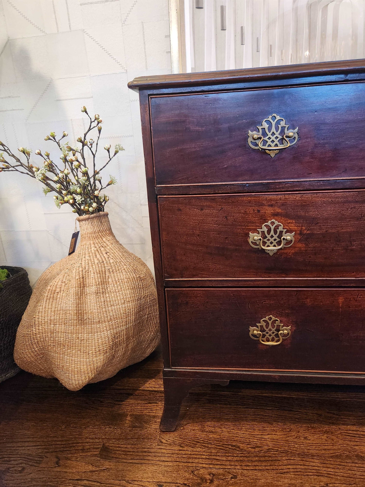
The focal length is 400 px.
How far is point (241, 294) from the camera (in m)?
0.961
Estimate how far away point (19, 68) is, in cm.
138.1
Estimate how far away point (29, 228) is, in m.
1.535
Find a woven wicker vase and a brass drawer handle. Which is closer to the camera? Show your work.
Woven wicker vase: pixel (90, 311), depth ~ 113.1 cm
Brass drawer handle: pixel (272, 135), depth ~ 86.2 cm
Compare the depths: 86.2 < 113.1
Answer: brass drawer handle
